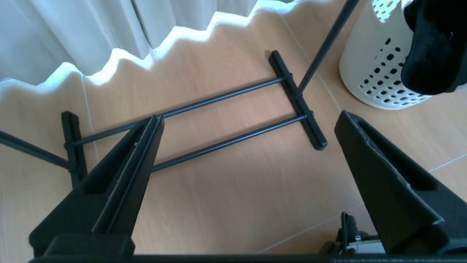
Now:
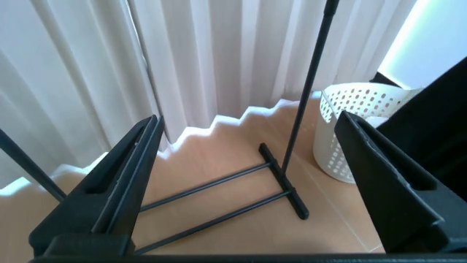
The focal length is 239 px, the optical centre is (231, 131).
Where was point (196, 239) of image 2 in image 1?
[187, 168]
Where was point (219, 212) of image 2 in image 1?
[215, 138]
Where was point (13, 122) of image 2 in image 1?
out of view
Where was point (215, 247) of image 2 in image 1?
[210, 178]
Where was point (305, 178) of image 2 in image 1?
[325, 100]
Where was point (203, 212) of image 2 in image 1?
[195, 137]
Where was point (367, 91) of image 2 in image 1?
out of view
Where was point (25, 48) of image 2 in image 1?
out of view
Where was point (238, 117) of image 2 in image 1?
[245, 15]
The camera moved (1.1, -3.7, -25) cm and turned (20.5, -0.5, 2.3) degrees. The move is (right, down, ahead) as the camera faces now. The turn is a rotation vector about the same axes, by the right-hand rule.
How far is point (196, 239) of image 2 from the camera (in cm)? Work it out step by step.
Match in image 1: (187, 168)
Lens distortion: small
Corrected for the turn = (187, 168) rotated by (-20.5, 0.5, -2.3) degrees = (187, 267)
Parallax in y = 267 − 239 = 28 px
Pixels from centre = 267 − 131 = 136 px
Depth = (focal length × move down − pixels from centre × move ahead) / parallax = (239 × (-3.7) − 136 × (-25)) / 28 = (-884.3 − (-3400)) / 28 = 2515.7 / 28 = 89.8 cm
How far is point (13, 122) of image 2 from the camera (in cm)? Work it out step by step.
Match in image 1: out of view, so can't triangulate
Depth by eye ≈ 84.2 cm
